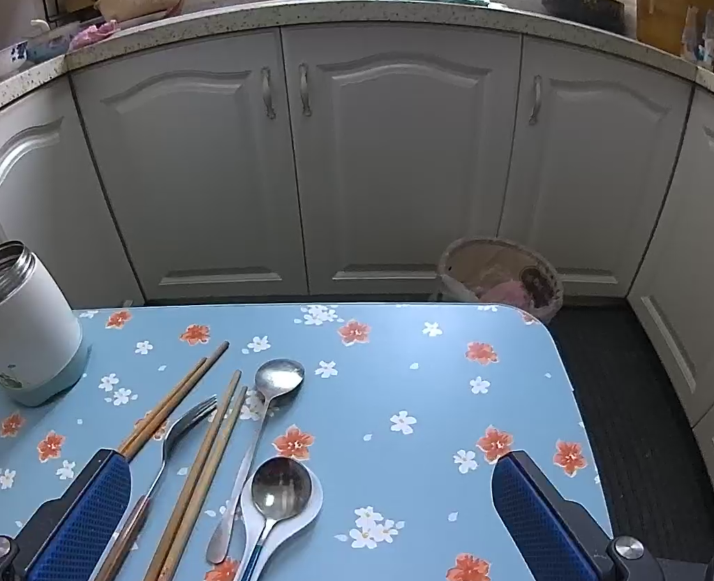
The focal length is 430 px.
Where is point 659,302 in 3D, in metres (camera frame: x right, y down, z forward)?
(0.819, 0.007, 0.949)

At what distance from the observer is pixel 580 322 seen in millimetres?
1079

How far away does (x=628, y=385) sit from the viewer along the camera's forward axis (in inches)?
35.86

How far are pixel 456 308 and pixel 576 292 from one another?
0.841 m

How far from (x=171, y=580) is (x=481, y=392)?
0.894 ft

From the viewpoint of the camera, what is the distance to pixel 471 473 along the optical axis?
0.281 metres

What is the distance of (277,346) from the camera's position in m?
0.374

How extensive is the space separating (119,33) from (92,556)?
954 mm

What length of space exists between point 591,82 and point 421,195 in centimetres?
46.8

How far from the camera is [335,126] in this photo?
818 millimetres

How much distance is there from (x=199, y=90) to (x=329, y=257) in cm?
49.2

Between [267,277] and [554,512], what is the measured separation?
102.4cm

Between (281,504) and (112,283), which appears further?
(112,283)

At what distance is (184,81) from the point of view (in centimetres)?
73.1

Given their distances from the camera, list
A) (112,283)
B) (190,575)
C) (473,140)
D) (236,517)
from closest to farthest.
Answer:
(190,575)
(236,517)
(473,140)
(112,283)

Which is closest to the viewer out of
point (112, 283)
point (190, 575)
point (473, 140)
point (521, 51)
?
point (190, 575)

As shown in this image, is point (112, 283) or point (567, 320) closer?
point (112, 283)

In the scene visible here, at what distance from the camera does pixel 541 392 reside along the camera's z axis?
0.336m

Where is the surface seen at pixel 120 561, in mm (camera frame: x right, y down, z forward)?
(-154, 180, 213)

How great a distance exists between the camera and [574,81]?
73.6cm

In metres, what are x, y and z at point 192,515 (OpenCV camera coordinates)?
(-0.108, 0.150, 0.246)

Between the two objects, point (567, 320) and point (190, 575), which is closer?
point (190, 575)

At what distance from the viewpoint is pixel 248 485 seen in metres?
0.254
